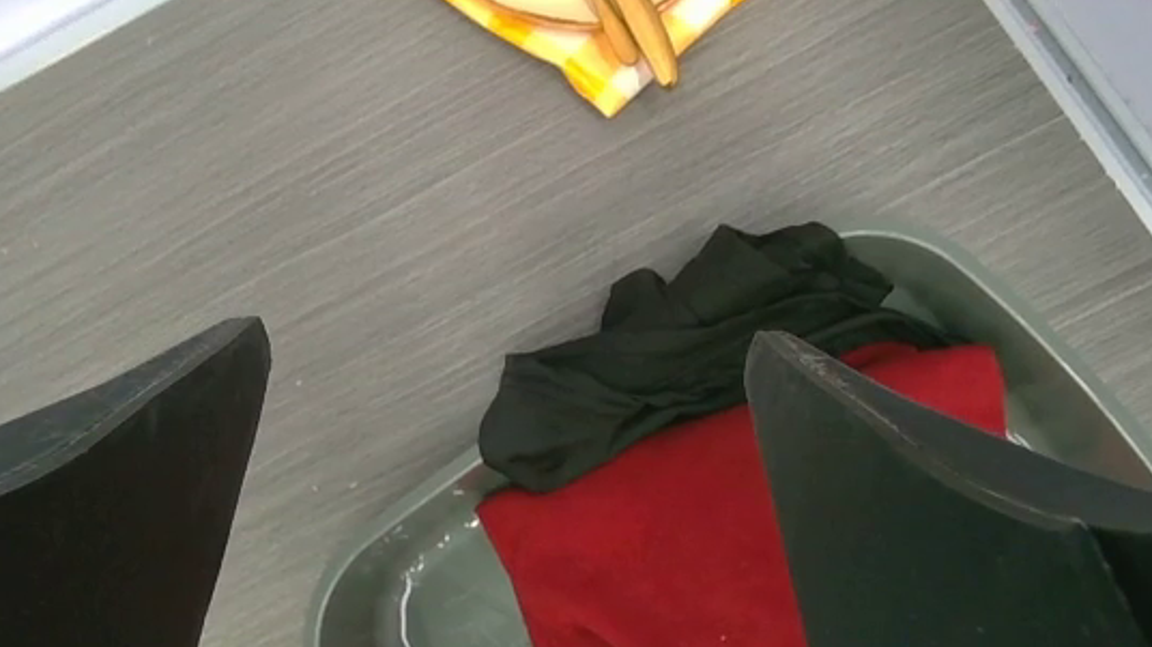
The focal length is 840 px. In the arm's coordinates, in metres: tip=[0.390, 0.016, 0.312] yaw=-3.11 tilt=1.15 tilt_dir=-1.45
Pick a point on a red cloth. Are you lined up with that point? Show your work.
Red cloth: pixel (645, 568)
Going straight down, the gripper lands at: (625, 429)
Gap right in the picture ~ 0.008 m
Gap up in the picture ~ -0.060 m
Picture right, in the arm's axes = (cos(yaw), sin(yaw)) = (cos(-3.11), sin(-3.11)) = (-1.000, -0.032)
Picture up, in the arm's axes = (-sin(yaw), cos(yaw)) = (0.032, -1.000)
Move = gap right * picture right + gap up * picture up = 0.008 * (-1.000, -0.032) + (-0.060) * (0.032, -1.000) = (-0.010, 0.060) m
Target = tip + move = (0.390, 0.016) + (-0.010, 0.060) = (0.380, 0.076) m
Distance to move = sqrt((-0.010)**2 + 0.060**2) = 0.061 m
Lined up (within 0.02 m)? 0.061 >= 0.02, so no
